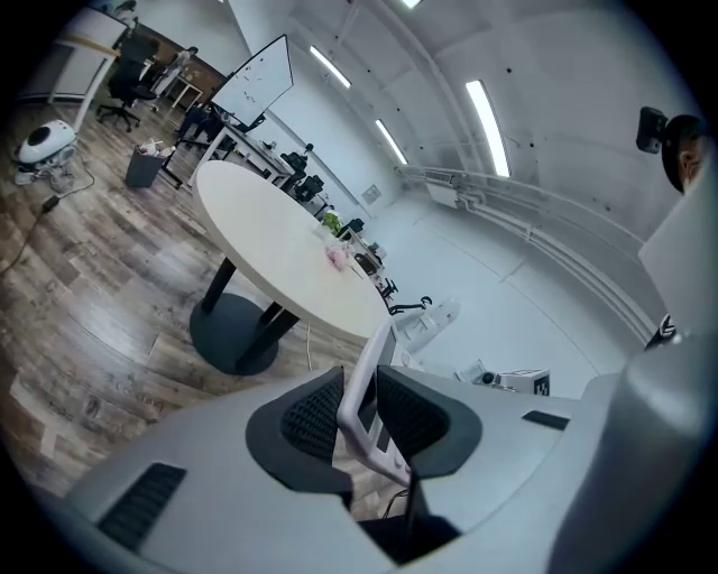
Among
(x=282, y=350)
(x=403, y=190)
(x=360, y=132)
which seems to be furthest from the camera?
(x=403, y=190)

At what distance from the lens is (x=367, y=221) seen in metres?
5.936

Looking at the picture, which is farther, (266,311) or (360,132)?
(360,132)

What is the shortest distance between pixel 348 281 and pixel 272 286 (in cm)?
41.7

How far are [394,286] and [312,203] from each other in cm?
384.0

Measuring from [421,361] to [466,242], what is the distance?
2512 mm

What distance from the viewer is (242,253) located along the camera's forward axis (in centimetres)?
26.4

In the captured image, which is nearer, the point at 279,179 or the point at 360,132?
the point at 279,179

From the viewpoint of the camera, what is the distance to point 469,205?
2875mm

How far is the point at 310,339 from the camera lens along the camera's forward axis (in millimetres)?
1451

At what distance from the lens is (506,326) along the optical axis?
197.5cm

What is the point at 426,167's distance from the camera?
11.374 ft

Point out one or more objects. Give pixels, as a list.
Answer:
- calculator (365,387)

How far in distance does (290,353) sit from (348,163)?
5505 mm

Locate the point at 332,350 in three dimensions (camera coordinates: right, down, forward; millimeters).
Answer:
(-260, 632, 1601)

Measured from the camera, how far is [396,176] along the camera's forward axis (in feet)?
17.076

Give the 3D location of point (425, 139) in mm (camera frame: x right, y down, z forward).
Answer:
(1577, -3485, 3114)

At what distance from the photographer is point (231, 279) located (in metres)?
1.131
